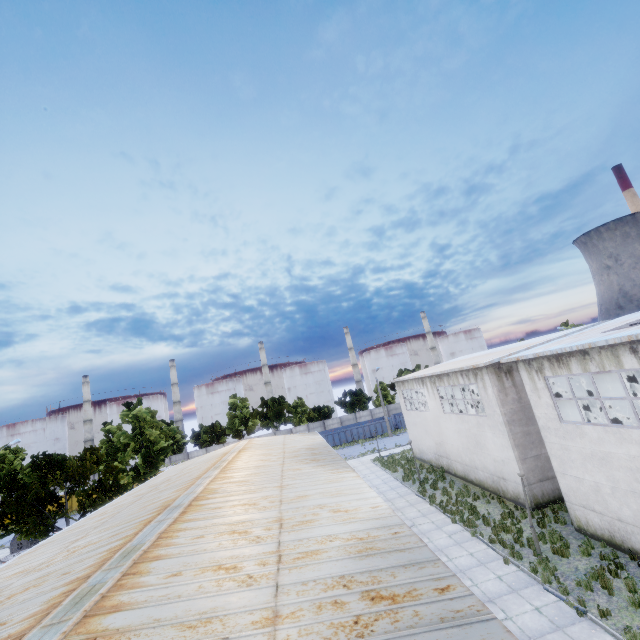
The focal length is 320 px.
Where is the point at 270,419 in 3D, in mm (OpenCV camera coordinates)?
(-9610, 19317, 62125)

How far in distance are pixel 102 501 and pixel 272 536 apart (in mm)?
20122

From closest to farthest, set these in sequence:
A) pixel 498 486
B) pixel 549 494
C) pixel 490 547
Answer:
pixel 490 547 → pixel 549 494 → pixel 498 486

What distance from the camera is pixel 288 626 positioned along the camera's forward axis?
4582 millimetres

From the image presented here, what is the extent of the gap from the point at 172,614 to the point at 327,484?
7.31 m

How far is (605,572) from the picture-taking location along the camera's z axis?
1170 centimetres

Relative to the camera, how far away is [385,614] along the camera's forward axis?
463cm

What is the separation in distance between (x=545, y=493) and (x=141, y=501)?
67.6 ft

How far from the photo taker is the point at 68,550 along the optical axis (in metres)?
9.95

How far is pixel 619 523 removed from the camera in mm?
12422

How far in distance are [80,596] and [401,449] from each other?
36650 millimetres

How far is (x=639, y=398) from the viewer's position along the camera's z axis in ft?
35.9

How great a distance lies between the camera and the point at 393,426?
50656mm

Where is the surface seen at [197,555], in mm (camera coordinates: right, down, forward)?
(-2711, 5212, 7082)

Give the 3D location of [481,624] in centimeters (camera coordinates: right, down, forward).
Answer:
(215, 406, 427)

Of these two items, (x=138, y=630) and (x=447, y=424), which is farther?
(x=447, y=424)

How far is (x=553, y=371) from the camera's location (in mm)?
14141

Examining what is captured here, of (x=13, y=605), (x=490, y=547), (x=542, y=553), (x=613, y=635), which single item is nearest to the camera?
(x=13, y=605)

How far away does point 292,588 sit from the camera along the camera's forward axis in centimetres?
550

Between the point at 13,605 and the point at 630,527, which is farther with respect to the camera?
the point at 630,527

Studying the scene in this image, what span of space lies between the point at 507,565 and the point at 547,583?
6.17 ft

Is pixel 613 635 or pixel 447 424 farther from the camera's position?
pixel 447 424

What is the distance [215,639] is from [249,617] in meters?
0.55
